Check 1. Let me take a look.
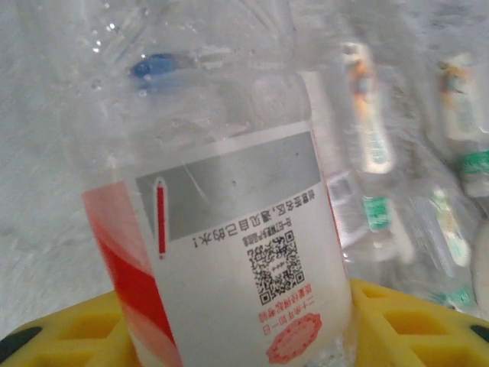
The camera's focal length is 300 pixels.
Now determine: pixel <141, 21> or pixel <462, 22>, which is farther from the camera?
Pixel <462, 22>, by depth.
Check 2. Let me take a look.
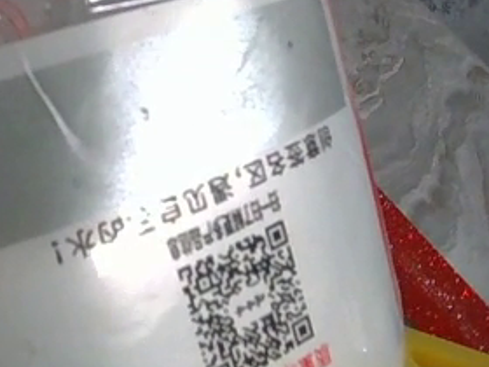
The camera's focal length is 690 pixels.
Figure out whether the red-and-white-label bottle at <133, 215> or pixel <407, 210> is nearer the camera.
The red-and-white-label bottle at <133, 215>.
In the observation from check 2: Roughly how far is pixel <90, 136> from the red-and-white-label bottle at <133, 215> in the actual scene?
Approximately 0.3 inches.
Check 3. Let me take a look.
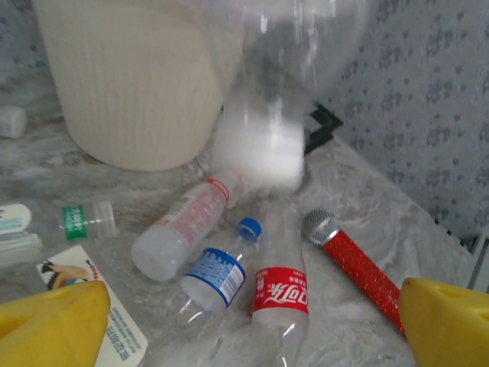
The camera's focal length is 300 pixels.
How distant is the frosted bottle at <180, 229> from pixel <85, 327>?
Straight line: 9.5 inches.
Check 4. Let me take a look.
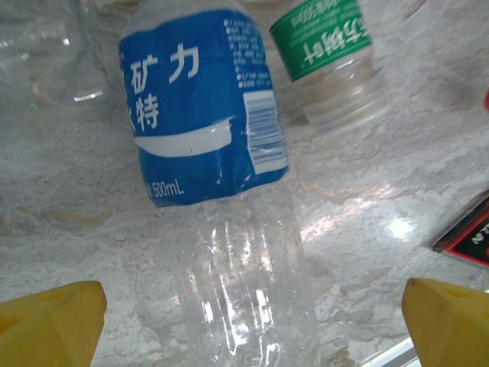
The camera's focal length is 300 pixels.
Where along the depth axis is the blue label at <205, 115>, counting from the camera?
Depth: 4.2 inches.
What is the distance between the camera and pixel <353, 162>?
Somewhere near 7.2 inches.
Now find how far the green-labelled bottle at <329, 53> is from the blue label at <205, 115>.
Roughly 2.5 inches in a straight line.
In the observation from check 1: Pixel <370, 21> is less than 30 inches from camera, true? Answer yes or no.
yes
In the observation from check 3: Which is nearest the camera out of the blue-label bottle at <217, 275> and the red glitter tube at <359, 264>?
Closer: the blue-label bottle
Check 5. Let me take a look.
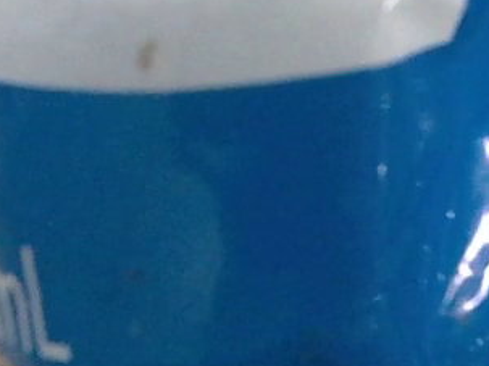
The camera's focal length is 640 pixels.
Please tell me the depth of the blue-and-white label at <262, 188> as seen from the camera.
Maybe 2.1 inches.
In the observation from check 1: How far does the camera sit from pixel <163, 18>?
Depth: 9.9 inches.
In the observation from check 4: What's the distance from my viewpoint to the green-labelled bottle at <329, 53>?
It's about 5.1 inches away.
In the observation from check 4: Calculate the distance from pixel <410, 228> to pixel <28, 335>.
Best guess: 7.9 inches.
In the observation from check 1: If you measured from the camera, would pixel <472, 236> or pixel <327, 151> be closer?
Pixel <327, 151> is closer to the camera.
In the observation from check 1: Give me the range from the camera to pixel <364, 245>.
10.7 inches from the camera.
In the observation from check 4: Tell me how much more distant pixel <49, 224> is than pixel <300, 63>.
That's about 1.0 inches.
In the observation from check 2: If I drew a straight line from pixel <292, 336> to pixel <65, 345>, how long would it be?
It comes to 0.8 inches.
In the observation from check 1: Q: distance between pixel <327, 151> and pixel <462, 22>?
Best guess: 13.9 inches.
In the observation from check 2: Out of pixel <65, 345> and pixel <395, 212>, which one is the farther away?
That's pixel <395, 212>.
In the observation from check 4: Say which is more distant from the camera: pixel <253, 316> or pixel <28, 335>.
My answer is pixel <253, 316>.
